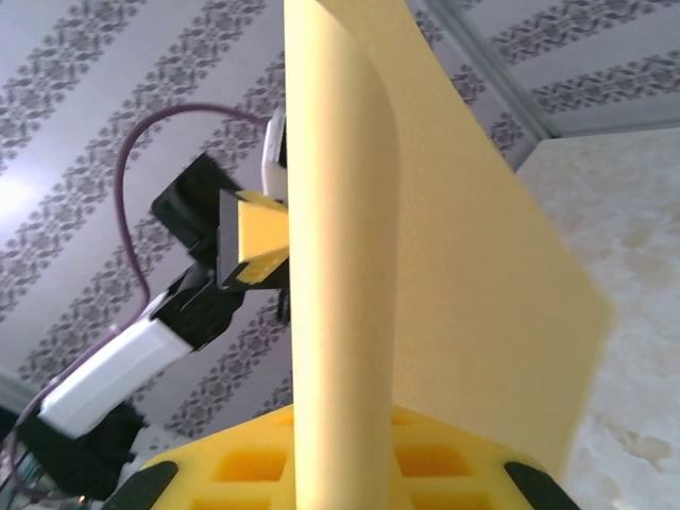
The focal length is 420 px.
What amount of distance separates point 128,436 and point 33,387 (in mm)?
406

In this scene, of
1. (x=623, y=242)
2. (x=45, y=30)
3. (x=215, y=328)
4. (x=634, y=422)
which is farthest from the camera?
(x=45, y=30)

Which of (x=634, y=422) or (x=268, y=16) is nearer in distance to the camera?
(x=634, y=422)

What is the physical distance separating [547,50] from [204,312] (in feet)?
2.325

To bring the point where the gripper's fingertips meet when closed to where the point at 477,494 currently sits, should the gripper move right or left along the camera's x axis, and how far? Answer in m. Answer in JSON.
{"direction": "right", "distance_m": 0.018}

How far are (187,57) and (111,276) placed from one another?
1.316 ft

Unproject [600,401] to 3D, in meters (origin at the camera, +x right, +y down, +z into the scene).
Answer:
(0.283, 0.154, 0.449)

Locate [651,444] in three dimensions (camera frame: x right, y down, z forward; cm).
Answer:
(29.3, 17.4, 38.9)

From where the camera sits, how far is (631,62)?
1.999 ft

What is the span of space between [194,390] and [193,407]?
0.036 m

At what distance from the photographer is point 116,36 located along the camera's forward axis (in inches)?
26.30

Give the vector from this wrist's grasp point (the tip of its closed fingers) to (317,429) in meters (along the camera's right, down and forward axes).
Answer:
(-0.004, -0.013, -0.039)

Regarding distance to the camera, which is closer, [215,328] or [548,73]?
[215,328]

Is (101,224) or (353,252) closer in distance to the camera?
(353,252)

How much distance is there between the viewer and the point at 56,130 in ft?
2.202

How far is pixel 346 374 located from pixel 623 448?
0.477 m

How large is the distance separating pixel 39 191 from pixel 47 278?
0.484ft

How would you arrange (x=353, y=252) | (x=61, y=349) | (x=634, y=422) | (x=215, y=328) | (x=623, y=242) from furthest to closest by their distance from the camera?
1. (x=61, y=349)
2. (x=623, y=242)
3. (x=634, y=422)
4. (x=215, y=328)
5. (x=353, y=252)

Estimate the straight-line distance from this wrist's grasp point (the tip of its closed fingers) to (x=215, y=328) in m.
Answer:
0.312

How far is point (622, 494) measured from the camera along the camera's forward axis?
0.382 meters

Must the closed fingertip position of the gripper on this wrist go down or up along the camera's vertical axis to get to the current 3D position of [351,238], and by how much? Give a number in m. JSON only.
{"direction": "up", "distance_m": 0.038}

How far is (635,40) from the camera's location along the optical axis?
0.581 m

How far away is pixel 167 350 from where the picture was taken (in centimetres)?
39.8

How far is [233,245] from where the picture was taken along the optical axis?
22.0 cm

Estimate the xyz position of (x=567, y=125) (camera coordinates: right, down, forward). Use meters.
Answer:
(0.442, -0.260, 0.804)

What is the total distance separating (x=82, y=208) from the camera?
27.64 inches

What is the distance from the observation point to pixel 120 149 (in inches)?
27.53
